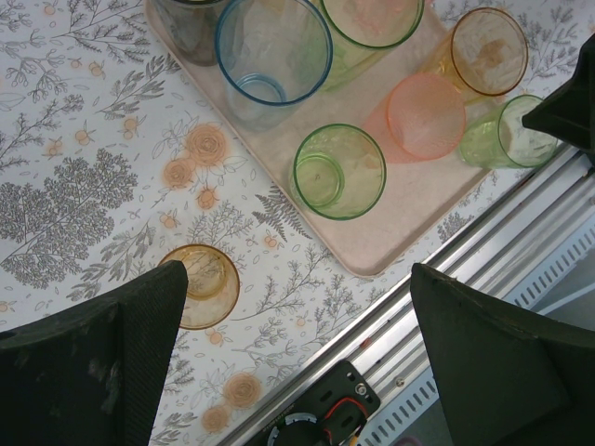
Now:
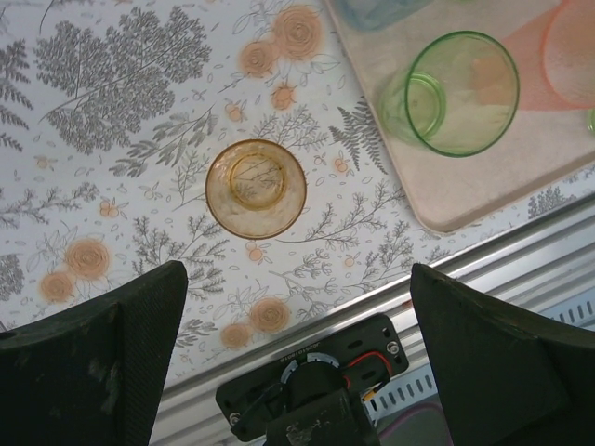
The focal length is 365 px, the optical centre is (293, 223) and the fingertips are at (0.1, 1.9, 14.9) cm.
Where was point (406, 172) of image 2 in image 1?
[327, 233]
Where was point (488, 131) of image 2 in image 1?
[373, 190]
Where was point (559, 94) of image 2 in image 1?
[413, 153]
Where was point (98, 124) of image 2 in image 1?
[49, 260]
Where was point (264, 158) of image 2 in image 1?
[203, 252]
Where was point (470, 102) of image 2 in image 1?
[358, 168]
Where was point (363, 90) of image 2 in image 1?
[271, 177]
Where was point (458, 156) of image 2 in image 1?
[354, 217]
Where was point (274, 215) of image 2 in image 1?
[221, 300]
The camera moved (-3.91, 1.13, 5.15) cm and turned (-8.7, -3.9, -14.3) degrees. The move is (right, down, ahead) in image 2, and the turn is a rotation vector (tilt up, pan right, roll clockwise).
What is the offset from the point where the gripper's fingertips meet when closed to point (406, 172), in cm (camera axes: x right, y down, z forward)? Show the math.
Match in image 1: (327, 233)
Lens distortion: small
Without the rotation = (327, 233) rotated by (8.7, 3.9, 14.3) degrees = (356, 189)
Parallax in x = 356 - 406 = -50 px
Pixels from centre = 356 - 293 = 63 px
Depth = (focal length * move right - pixels from centre * move ahead) / parallax = (365 * (-3.91) - 63 * 5.15) / (-50) = (-1427.15 - 324.45) / (-50) = -1751.6 / (-50) = 35.0 cm
Right of the camera = (x - centre x) * depth / focal length = (406 - 293) * 35.0 / 365 = 10.8 cm
Down from the camera = (y - centre y) * depth / focal length = (172 - 223) * 35.0 / 365 = -4.9 cm
Offset = (right, down, depth) - fingertips = (10.8, -4.9, 35.0) - (0.1, 1.9, 14.9) = (10.7, -6.8, 20.1) cm
Would the fingertips close on that exact spot? no
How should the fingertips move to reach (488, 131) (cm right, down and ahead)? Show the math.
Match in image 1: (373, 190)
Lens distortion: small
Without the rotation = (373, 190) rotated by (8.7, 3.9, 14.3) degrees = (414, 157)
Parallax in x = 414 - 488 = -74 px
Pixels from centre = 414 - 293 = 121 px
Depth = (focal length * move right - pixels from centre * move ahead) / parallax = (365 * (-3.91) - 121 * 5.15) / (-74) = (-1427.15 - 623.15) / (-74) = -2050.3 / (-74) = 27.7 cm
Right of the camera ~ 14.9 cm
Down from the camera ~ -7.1 cm
Offset = (right, down, depth) - fingertips = (14.9, -7.1, 27.7) - (0.1, 1.9, 14.9) = (14.8, -9.0, 12.8) cm
Would the fingertips close on that exact spot? no
